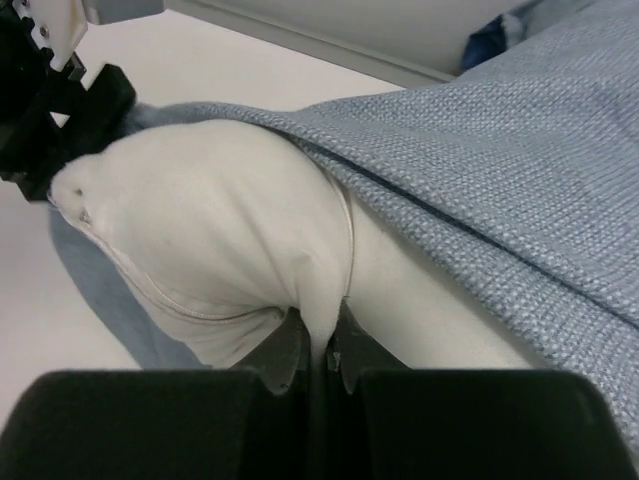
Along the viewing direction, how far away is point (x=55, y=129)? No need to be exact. About 0.22 m.
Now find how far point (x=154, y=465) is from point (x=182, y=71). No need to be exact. About 0.54 m.
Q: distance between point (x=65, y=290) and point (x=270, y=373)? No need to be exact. About 0.39 m.
